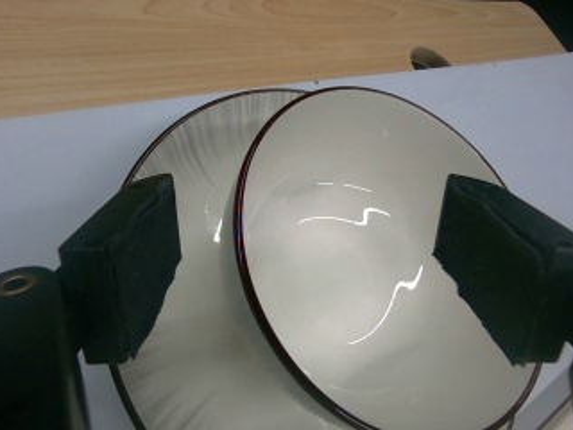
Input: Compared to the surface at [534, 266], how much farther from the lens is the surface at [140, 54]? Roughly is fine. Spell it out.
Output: Sixteen centimetres.
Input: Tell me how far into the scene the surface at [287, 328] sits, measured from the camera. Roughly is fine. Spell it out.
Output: Seventeen centimetres.
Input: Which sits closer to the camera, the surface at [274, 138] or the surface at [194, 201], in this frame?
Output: The surface at [274, 138].
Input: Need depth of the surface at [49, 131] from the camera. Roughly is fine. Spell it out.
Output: Seventeen centimetres.
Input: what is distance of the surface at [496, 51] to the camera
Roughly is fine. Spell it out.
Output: Forty centimetres.
